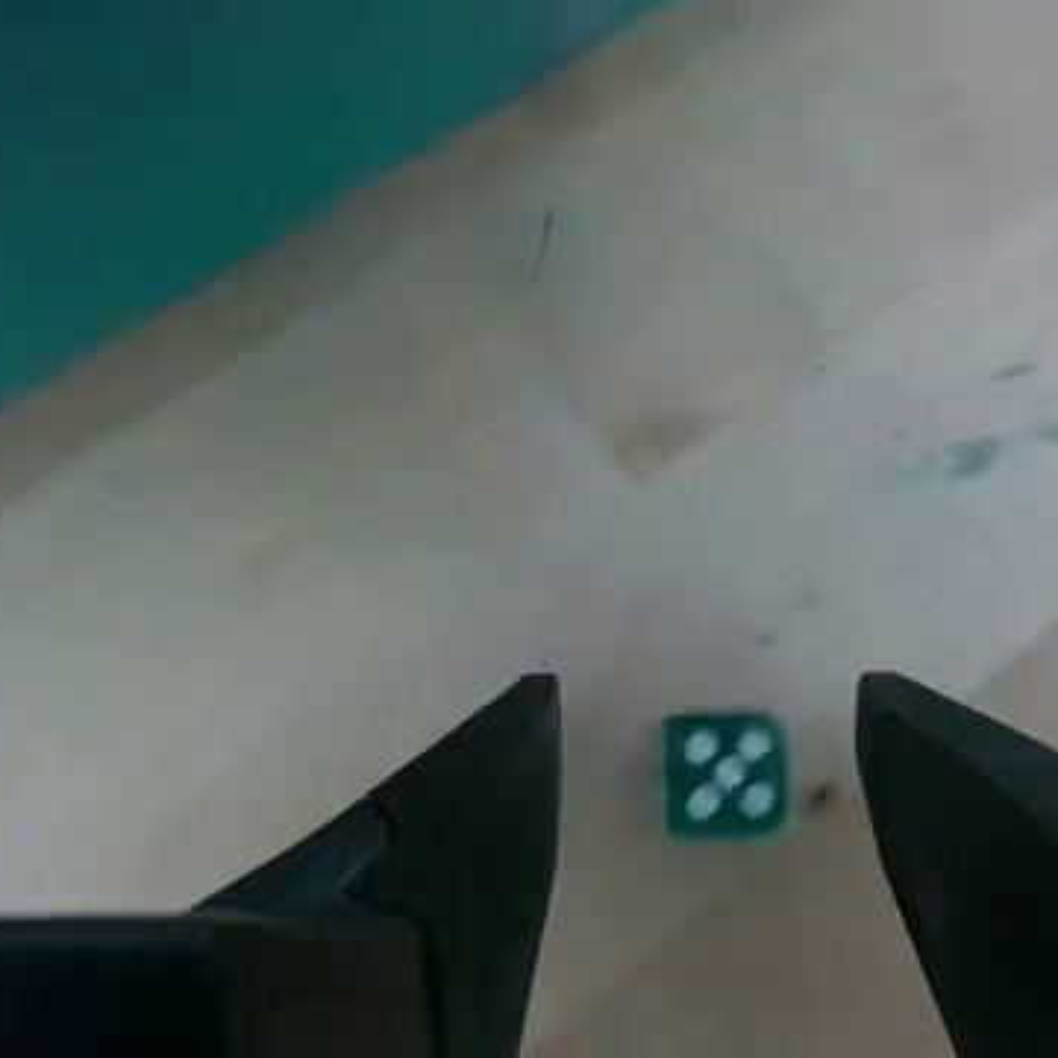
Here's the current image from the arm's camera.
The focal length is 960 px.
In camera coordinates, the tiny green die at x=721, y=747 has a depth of 116 millimeters.
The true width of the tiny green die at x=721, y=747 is 15 millimeters.
